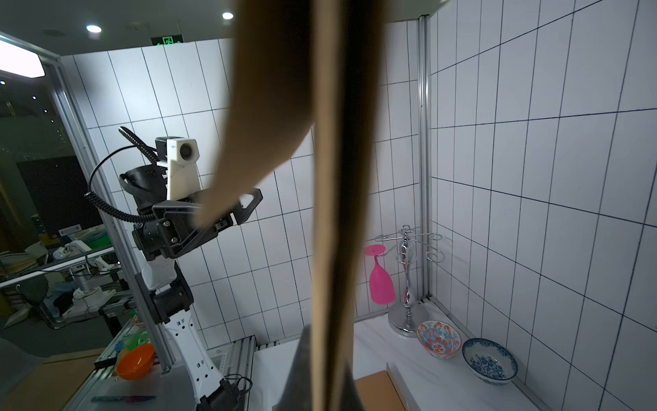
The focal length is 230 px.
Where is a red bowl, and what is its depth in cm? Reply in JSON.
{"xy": [439, 340], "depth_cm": 72.4}
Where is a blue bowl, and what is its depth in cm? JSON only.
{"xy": [489, 358], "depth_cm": 64.2}
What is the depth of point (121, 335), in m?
0.959
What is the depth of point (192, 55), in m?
0.631
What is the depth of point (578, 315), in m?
0.455
